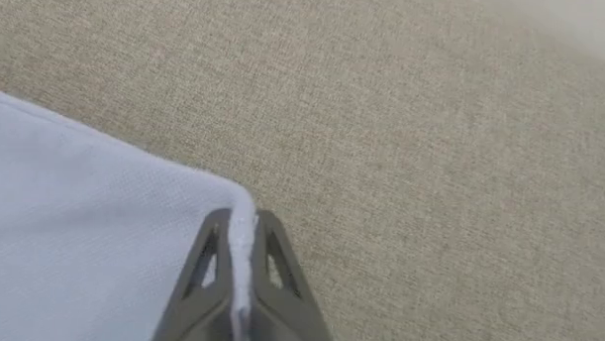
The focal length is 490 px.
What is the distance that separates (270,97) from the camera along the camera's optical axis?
21.3cm

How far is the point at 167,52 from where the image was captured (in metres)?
0.204

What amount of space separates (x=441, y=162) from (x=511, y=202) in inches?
1.52

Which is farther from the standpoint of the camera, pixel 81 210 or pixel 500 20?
pixel 500 20

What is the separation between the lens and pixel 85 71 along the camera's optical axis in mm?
187

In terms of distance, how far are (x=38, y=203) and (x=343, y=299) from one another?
11.6 centimetres

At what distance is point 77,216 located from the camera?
151 mm

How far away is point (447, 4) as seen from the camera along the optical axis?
28.0 centimetres

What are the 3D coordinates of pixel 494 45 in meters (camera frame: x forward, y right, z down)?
(0.281, 0.104, -0.069)

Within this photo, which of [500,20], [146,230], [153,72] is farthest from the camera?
[500,20]

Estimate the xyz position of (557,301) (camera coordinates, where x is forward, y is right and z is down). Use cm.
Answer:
(22.9, 11.1, 5.8)

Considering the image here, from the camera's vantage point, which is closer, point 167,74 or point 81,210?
point 81,210

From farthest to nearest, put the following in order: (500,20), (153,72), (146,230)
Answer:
1. (500,20)
2. (153,72)
3. (146,230)

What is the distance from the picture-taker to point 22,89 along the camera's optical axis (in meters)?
0.175

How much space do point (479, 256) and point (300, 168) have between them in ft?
0.286

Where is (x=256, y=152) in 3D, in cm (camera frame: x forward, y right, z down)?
(20.1, -1.9, -0.8)

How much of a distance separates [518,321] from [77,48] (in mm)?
216

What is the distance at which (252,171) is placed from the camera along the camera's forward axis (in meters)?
0.197

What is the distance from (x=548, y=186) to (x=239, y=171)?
0.155m

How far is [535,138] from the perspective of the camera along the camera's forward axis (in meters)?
0.261

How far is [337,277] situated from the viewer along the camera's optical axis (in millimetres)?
195

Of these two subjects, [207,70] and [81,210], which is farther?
[207,70]

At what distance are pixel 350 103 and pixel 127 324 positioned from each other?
0.135 m
